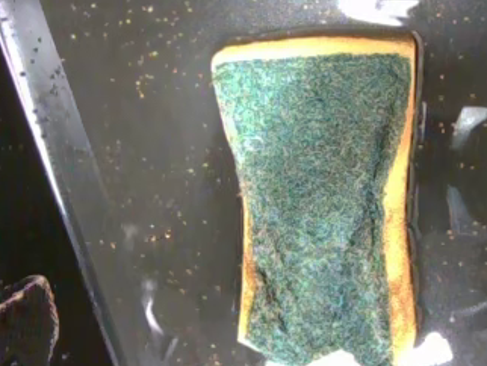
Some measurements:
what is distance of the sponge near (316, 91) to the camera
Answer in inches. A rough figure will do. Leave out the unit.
5

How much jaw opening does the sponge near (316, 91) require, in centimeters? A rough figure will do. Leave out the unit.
5

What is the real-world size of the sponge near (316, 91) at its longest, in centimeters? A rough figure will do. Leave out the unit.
9

